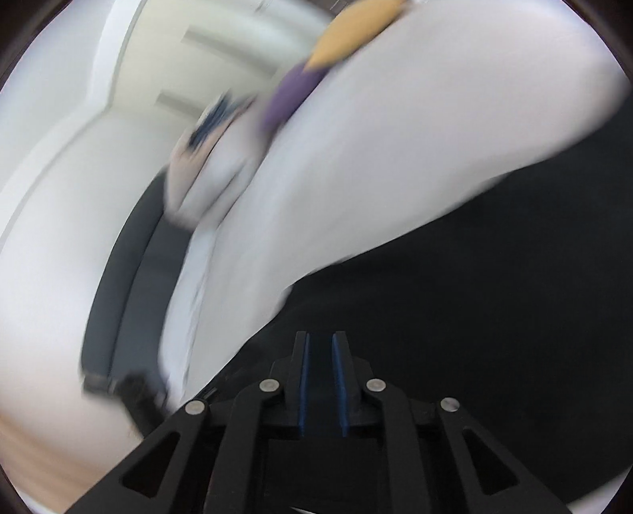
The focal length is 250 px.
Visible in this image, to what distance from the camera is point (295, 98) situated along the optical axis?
667mm

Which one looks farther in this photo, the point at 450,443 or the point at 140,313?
the point at 140,313

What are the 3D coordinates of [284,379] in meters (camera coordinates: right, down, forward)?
(-0.010, 0.040, 0.072)

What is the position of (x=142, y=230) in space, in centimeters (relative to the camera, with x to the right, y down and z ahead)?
(-96.3, -16.2, 110.9)

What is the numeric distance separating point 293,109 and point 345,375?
2.715 ft

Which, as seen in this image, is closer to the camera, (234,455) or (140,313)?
(234,455)

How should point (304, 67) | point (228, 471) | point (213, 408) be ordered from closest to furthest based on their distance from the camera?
1. point (228, 471)
2. point (213, 408)
3. point (304, 67)

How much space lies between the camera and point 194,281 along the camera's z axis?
33.22 inches

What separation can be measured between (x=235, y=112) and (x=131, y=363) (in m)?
1.147

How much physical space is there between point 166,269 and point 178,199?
44.3 cm

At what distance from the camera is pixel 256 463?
0.038m

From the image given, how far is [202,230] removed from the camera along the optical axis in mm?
1011

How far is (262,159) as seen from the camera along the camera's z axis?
732mm

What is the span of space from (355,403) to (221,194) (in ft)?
2.925

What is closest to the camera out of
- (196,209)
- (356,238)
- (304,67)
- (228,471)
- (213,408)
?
(228,471)

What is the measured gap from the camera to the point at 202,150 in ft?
2.279

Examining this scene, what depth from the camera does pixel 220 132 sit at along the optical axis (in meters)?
0.692

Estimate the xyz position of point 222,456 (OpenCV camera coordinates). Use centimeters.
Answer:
(-2.1, 4.3, 3.7)

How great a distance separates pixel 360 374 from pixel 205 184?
857mm

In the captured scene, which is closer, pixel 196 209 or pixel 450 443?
pixel 450 443

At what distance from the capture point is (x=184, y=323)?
0.772m

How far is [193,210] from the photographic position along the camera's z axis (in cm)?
88.7

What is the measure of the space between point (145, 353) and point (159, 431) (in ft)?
3.872
